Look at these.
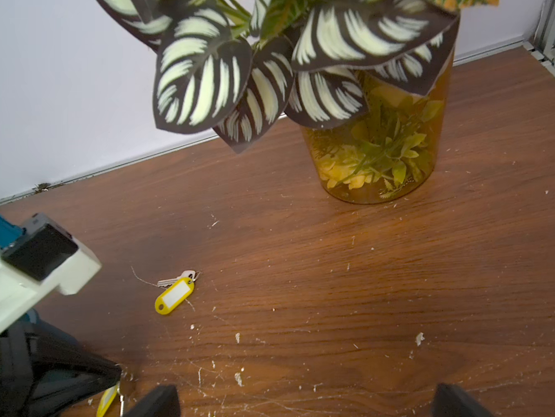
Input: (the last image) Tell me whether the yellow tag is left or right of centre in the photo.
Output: left
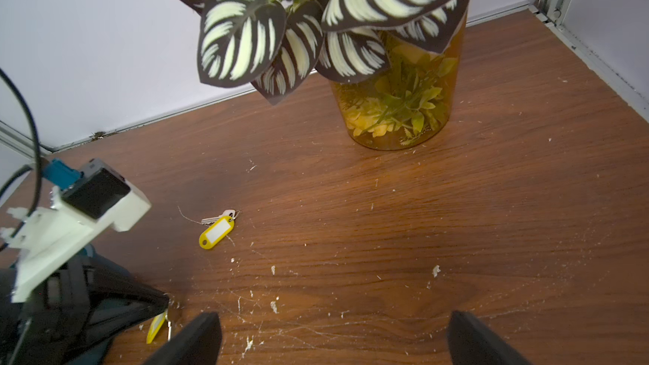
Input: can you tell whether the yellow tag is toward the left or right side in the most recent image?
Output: left
